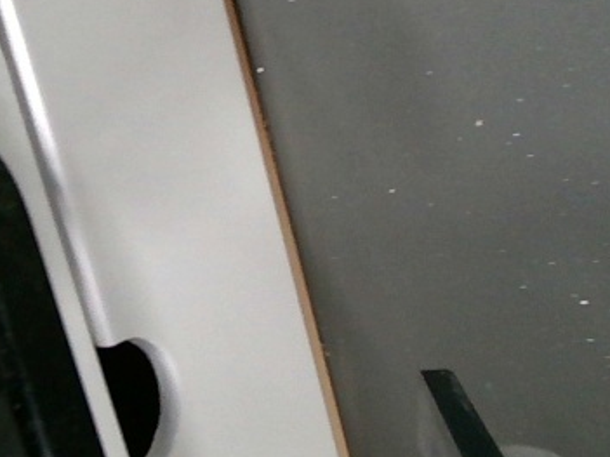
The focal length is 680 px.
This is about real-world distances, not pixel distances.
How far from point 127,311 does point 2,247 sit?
2.65 inches

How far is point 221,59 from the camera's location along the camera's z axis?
0.800ft

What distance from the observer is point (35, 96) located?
163 mm

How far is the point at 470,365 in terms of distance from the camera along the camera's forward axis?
0.903 feet

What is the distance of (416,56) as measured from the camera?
0.240 m

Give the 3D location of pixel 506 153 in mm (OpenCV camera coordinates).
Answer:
(71, -27, 240)

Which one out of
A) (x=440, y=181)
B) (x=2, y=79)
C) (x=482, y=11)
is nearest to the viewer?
(x=2, y=79)

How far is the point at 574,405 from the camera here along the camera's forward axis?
0.263 m

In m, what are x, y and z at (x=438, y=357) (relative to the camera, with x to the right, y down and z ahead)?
(0.053, 0.051, 0.280)

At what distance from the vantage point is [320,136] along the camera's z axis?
26.6 cm

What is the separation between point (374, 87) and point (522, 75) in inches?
2.07

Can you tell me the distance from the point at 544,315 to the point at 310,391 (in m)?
0.096

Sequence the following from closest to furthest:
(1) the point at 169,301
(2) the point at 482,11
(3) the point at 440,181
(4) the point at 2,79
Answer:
1. (4) the point at 2,79
2. (1) the point at 169,301
3. (2) the point at 482,11
4. (3) the point at 440,181

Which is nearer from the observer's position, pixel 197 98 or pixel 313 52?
pixel 197 98

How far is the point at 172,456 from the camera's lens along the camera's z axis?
203 millimetres

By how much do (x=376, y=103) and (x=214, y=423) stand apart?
0.126 metres

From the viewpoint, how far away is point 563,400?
10.40 inches

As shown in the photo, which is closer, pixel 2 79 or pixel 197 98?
pixel 2 79

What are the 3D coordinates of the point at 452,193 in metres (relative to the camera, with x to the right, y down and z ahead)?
(0.054, -0.013, 0.253)

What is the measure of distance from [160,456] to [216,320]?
0.047m

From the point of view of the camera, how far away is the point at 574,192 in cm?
23.5

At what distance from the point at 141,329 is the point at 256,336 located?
6.4cm
